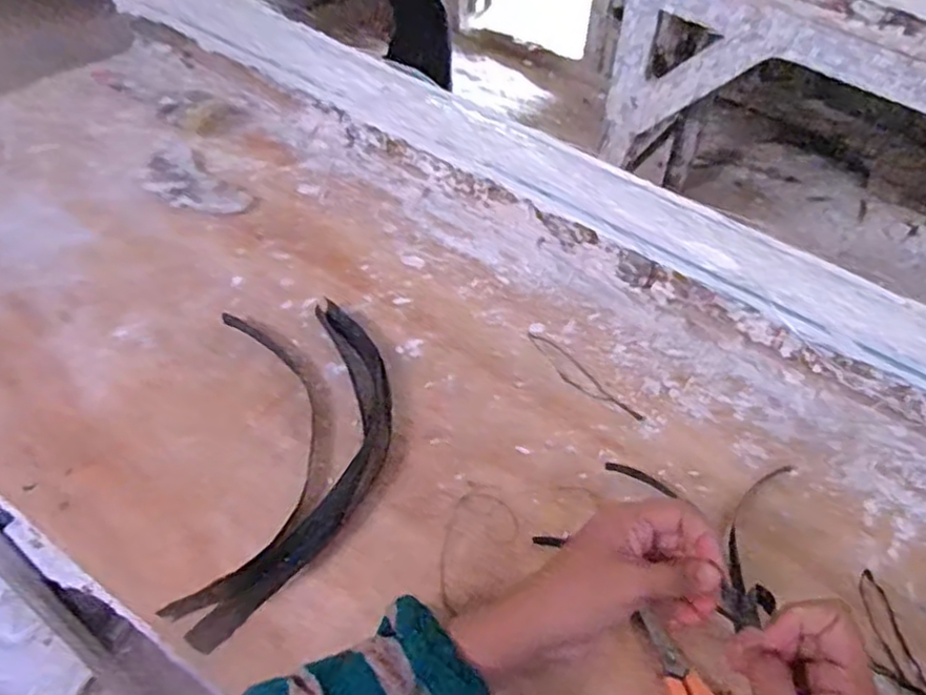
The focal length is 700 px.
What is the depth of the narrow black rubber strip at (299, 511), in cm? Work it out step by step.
Edge pixels: (240, 318), (172, 621)
Physical size ≈ 22.6 cm
Size in pixels = √((240 - 172)² + (621 - 318)²) = 311 px
Depth = focal length · physical size / size in pixels = 700 · 22.6 / 311 = 50.9 cm
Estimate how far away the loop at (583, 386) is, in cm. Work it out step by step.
Edge pixels: (531, 331), (635, 420)
Physical size ≈ 11.7 cm
Size in pixels = √((635 - 531)² + (420 - 331)²) = 137 px
Depth = focal length · physical size / size in pixels = 700 · 11.7 / 137 = 59.8 cm
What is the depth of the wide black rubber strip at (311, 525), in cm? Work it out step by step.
Edge pixels: (359, 323), (201, 653)
Physical size ≈ 26.7 cm
Size in pixels = √((359 - 201)² + (653 - 323)²) = 366 px
Depth = focal length · physical size / size in pixels = 700 · 26.7 / 366 = 51.1 cm
